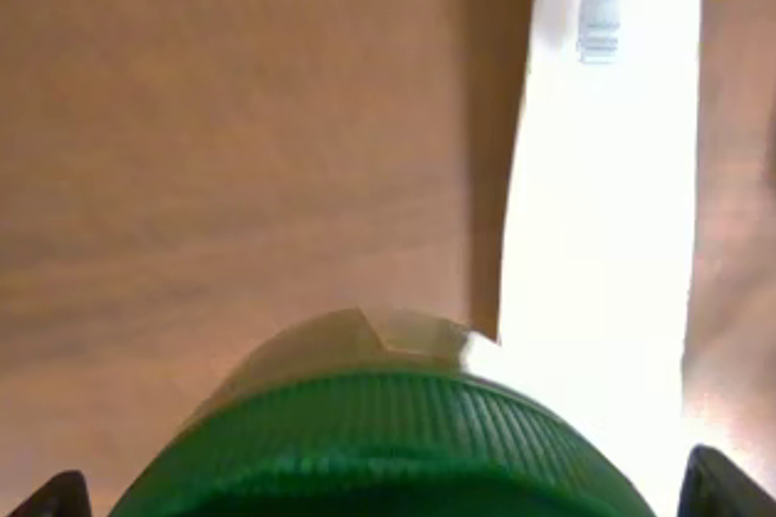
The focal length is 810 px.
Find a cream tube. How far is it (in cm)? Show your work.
Pixel: (596, 263)
Edges: (512, 178), (692, 184)
Apparent size = √((692 - 512)² + (184 - 178)²) = 180 px
Physical size ≈ 6.0 cm
Distance = focal length × physical size / apparent size = 810 × 6.0 / 180 = 27.0 cm
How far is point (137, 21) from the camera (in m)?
0.262
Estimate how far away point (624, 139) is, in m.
0.254
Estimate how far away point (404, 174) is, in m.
0.285
